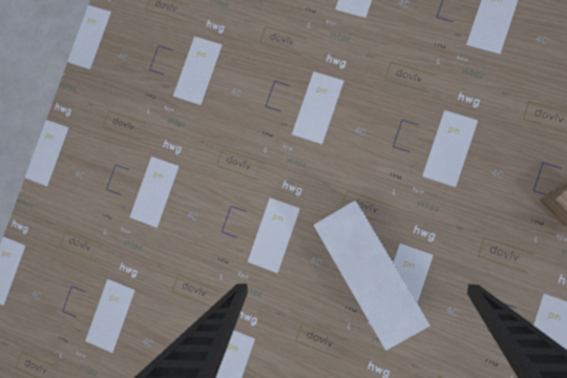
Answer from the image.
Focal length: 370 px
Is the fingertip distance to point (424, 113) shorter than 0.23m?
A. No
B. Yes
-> A. No
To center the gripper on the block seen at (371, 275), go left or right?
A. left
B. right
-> B. right
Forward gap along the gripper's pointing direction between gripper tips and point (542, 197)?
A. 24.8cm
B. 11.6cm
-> A. 24.8cm
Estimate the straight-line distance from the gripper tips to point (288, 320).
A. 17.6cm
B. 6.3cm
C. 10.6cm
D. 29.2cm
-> D. 29.2cm
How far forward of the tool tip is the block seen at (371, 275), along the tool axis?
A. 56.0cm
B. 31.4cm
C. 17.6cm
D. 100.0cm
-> C. 17.6cm
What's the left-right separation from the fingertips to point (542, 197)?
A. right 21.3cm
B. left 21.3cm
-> A. right 21.3cm
